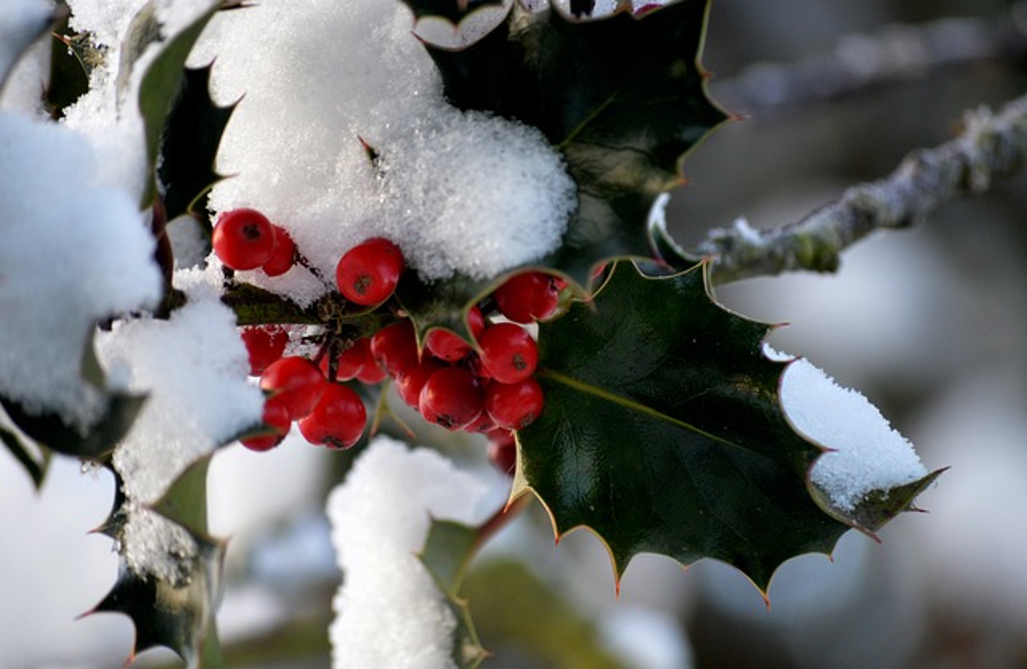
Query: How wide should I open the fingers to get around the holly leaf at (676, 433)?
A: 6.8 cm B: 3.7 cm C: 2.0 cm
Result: B
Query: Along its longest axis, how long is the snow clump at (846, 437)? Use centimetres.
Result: 2.3 cm
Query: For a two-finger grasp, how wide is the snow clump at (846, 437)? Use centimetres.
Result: 1.2 cm
